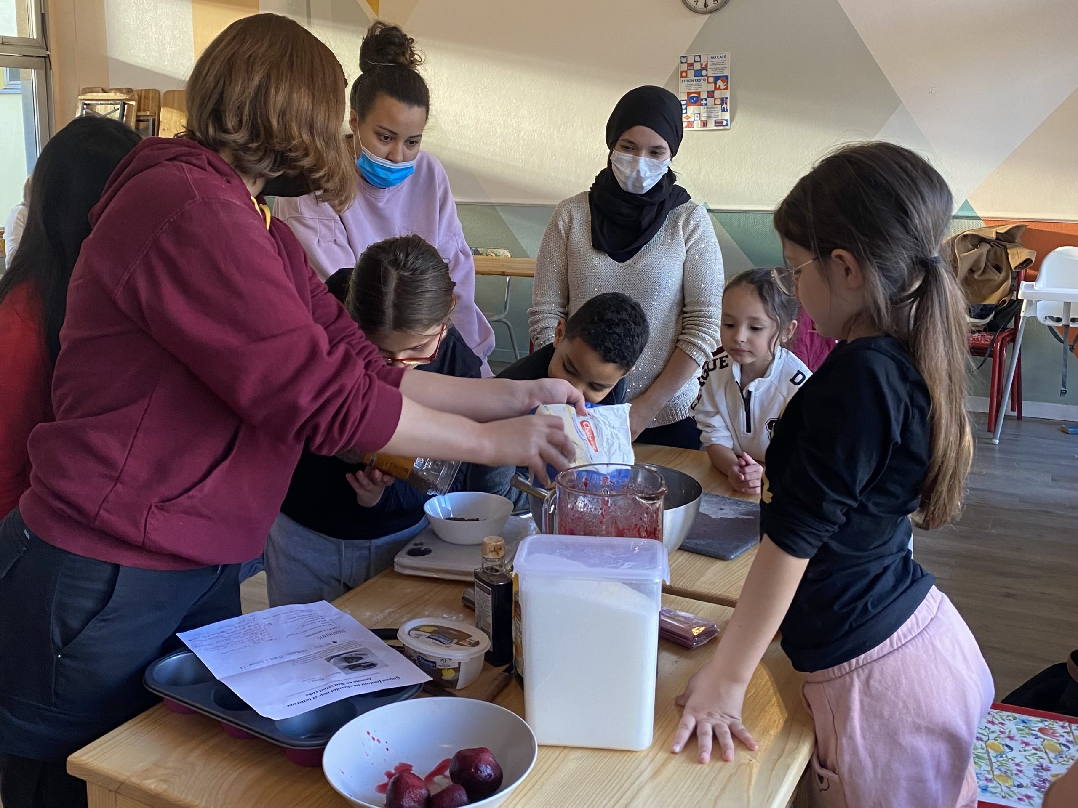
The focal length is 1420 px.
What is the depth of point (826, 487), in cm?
162.4
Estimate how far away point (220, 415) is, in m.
1.639
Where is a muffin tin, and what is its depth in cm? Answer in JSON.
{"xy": [246, 722], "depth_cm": 151.5}
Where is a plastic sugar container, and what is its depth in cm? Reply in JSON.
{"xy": [591, 639], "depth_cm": 150.7}
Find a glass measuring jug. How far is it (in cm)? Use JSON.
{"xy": [609, 501], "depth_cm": 169.6}
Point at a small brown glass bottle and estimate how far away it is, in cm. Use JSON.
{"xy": [495, 601], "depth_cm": 171.5}
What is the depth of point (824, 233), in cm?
175.2
